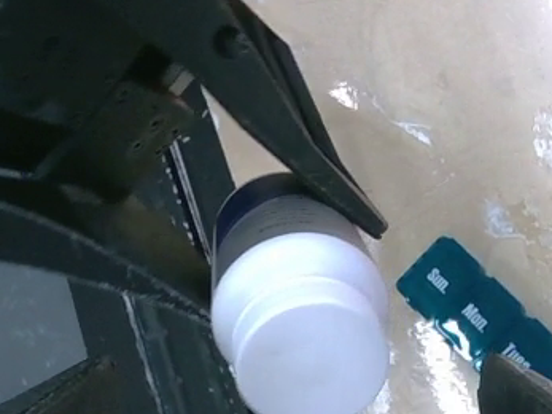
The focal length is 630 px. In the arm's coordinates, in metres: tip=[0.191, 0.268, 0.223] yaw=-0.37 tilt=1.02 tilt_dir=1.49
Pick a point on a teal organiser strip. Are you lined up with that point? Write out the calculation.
Teal organiser strip: pixel (446, 284)
Going straight down, the gripper lands at: (304, 367)
Error right in the image ≈ -0.004 m
Error up in the image ≈ 0.036 m
Image right, in the arm's axes = (cos(yaw), sin(yaw)) = (cos(-0.37), sin(-0.37)) = (0.932, -0.362)
Image up, in the arm's axes = (-sin(yaw), cos(yaw)) = (0.362, 0.932)
Move = error right · image right + error up · image up = -0.004 · (0.932, -0.362) + 0.036 · (0.362, 0.932) = (0.009, 0.035) m
Target = tip + move = (0.191, 0.268) + (0.009, 0.035) = (0.200, 0.303) m
Length of the move = √(0.009² + 0.035²) = 0.036 m
Lined up (within 0.02 m)? 0.036 ≥ 0.02, so no
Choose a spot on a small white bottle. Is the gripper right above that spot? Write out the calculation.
Small white bottle: pixel (298, 287)
Going straight down, the gripper lands at: (304, 367)
Error right in the image ≈ -0.001 m
Error up in the image ≈ 0.020 m
Image right, in the arm's axes = (cos(yaw), sin(yaw)) = (cos(-0.37), sin(-0.37)) = (0.932, -0.362)
Image up, in the arm's axes = (-sin(yaw), cos(yaw)) = (0.362, 0.932)
Move = error right · image right + error up · image up = -0.001 · (0.932, -0.362) + 0.020 · (0.362, 0.932) = (0.006, 0.019) m
Target = tip + move = (0.191, 0.268) + (0.006, 0.019) = (0.197, 0.287) m
Length of the move = √(0.006² + 0.019²) = 0.01992 m
Lined up (within 0.02 m)? 0.01992 < 0.02, so yes
